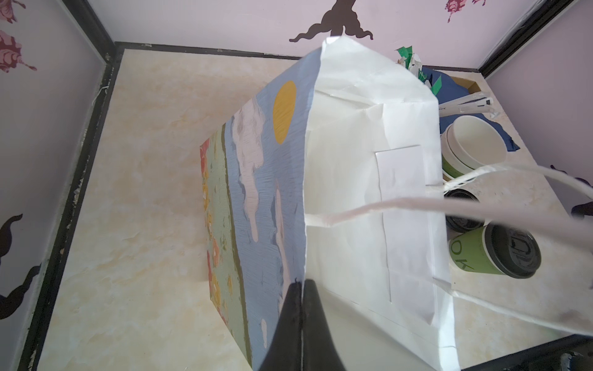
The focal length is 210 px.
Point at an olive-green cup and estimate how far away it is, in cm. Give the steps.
Location: (495, 249)
Edge pixels: (492, 273), (498, 224)
Size in pixels = sqrt((498 - 492)**2 + (273 - 224)**2) = 49 px
True size ~ 7.9 cm
Depth = focal length * true size / size in pixels = 210 * 7.9 / 49 = 33.9 cm
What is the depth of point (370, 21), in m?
0.589
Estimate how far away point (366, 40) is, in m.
0.633
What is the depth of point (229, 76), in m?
0.525
